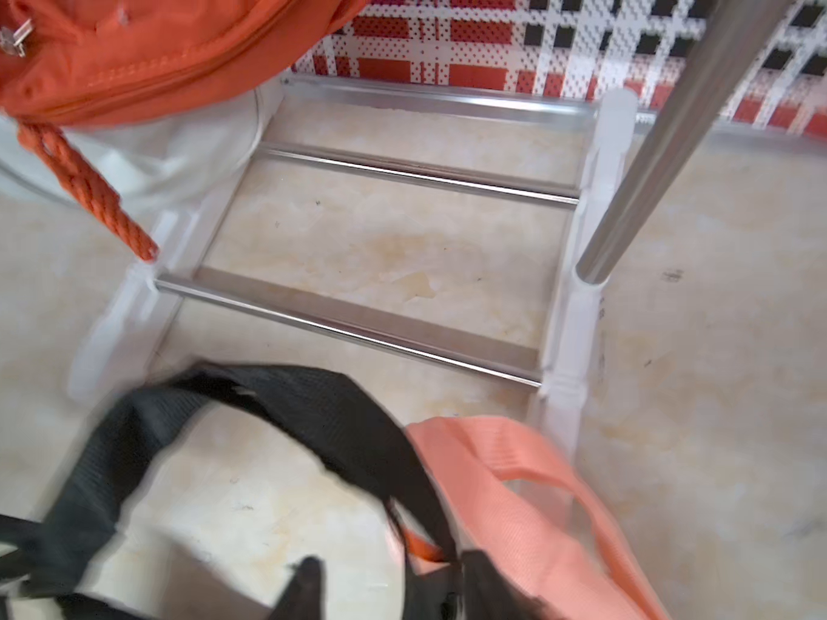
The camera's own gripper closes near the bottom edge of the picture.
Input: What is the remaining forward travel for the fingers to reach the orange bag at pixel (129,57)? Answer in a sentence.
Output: Only counting the approach direction, the orange bag at pixel (129,57) is forward of the fingertip plane by 0.16 meters.
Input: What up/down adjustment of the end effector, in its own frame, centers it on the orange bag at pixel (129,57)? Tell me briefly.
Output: Shift 0.12 meters up.
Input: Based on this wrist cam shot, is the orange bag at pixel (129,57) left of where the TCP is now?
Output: yes
